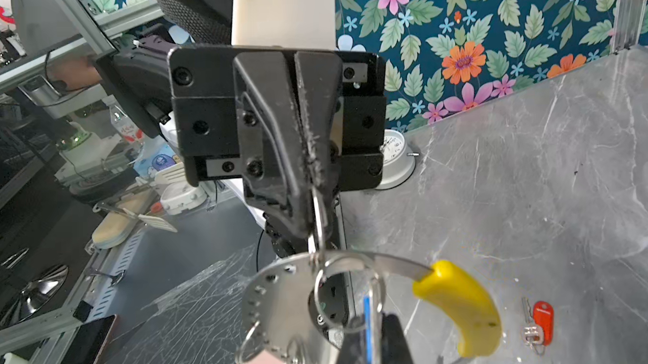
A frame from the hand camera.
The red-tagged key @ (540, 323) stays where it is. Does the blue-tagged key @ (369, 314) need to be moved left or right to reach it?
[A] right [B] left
A
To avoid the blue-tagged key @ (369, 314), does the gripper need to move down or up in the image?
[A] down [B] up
A
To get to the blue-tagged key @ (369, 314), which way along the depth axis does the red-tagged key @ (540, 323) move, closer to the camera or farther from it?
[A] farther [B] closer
B
